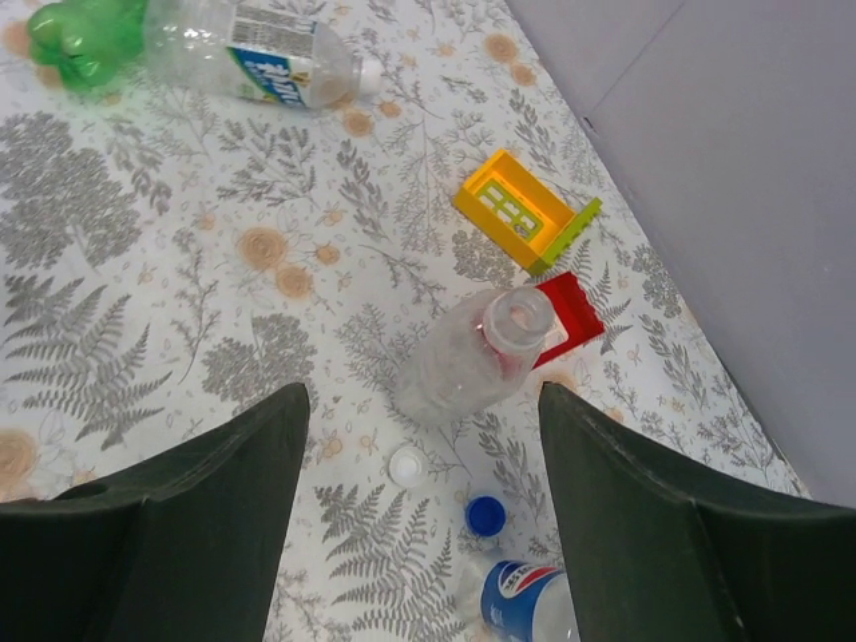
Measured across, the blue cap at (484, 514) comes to 3.1 centimeters.
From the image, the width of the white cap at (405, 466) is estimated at 2.8 centimeters.
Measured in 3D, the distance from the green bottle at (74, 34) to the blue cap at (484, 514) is 49.3 centimeters.
